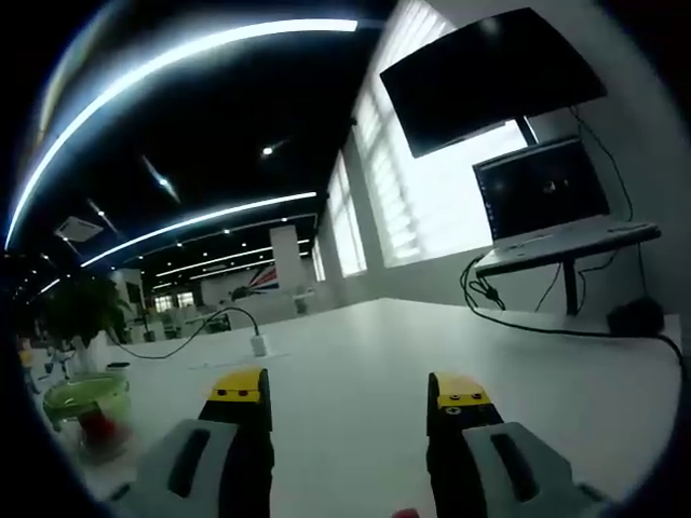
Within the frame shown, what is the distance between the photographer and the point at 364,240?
2688 mm

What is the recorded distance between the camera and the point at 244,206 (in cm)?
375.6

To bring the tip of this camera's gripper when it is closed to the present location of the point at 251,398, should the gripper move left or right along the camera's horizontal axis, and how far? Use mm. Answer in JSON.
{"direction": "left", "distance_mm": 55}

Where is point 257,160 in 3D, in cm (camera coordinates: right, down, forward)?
(-149.0, -156.5, 284.3)

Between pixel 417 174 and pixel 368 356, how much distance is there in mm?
1366

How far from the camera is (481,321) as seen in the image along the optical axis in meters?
0.402

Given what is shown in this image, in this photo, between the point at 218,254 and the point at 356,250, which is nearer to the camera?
the point at 356,250

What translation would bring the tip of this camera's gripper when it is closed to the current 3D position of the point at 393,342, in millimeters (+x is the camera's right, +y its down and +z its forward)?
(56, 93, 300)

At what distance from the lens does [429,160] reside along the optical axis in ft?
4.151

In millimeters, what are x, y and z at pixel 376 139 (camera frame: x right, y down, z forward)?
(159, -1191, 1896)

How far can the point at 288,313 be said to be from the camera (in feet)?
6.273

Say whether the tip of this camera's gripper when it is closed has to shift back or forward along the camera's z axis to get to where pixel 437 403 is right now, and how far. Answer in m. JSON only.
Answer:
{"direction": "back", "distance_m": 0.052}

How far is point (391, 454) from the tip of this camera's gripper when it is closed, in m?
0.092

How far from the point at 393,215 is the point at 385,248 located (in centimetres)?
37.5

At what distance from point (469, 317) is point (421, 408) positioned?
0.314 m

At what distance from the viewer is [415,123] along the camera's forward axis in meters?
0.537

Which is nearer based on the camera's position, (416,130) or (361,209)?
(416,130)

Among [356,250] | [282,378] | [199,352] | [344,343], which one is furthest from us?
[356,250]

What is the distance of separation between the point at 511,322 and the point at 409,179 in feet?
4.608

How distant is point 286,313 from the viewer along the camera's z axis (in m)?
1.908

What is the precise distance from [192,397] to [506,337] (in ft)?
1.695

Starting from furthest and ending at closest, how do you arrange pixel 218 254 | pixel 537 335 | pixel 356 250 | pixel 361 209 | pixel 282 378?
pixel 218 254 > pixel 356 250 > pixel 361 209 > pixel 282 378 > pixel 537 335

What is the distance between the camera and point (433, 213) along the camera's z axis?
136.0 centimetres

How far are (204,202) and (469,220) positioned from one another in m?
4.095

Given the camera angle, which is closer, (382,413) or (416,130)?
(382,413)

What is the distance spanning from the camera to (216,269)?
4772mm

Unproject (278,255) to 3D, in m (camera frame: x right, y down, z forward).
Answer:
(-1.886, -0.273, 5.068)
